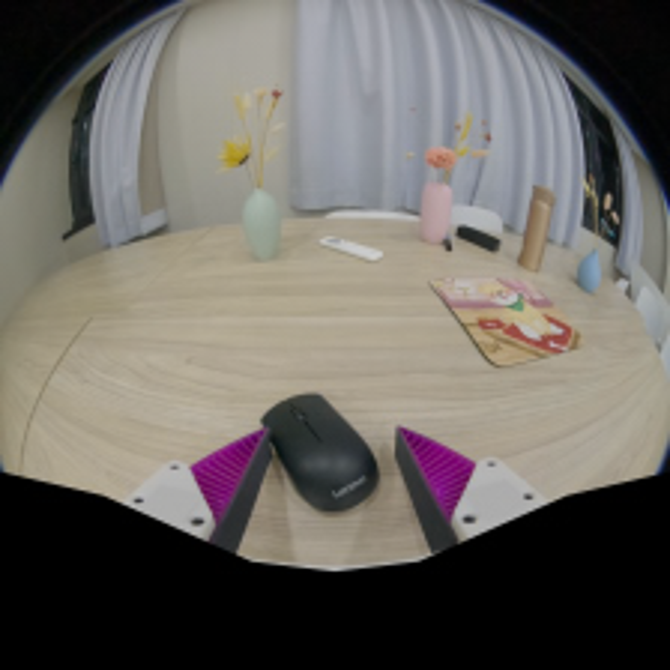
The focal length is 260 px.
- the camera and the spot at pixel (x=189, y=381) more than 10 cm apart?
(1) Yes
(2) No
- (1)
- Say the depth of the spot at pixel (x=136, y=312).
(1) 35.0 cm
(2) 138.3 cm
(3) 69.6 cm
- (1)
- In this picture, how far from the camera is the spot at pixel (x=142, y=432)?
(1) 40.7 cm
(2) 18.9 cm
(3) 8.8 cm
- (2)
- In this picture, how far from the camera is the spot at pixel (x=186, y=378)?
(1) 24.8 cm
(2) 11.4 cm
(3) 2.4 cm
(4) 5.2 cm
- (1)
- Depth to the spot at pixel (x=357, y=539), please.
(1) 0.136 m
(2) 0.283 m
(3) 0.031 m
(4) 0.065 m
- (1)
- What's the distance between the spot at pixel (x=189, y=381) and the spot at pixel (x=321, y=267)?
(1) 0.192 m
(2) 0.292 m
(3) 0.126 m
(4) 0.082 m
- (2)
